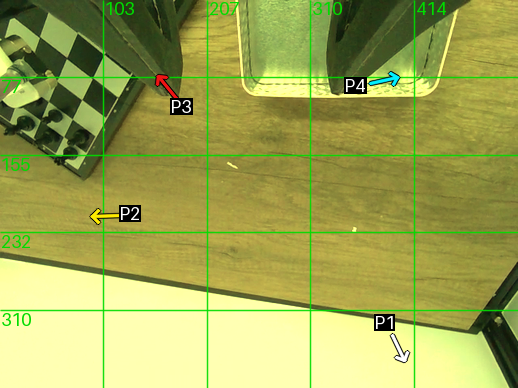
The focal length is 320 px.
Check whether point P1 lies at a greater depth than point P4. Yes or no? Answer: yes
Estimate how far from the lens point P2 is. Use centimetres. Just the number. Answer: 48
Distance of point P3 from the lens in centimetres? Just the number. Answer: 8
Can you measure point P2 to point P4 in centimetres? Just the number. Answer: 45
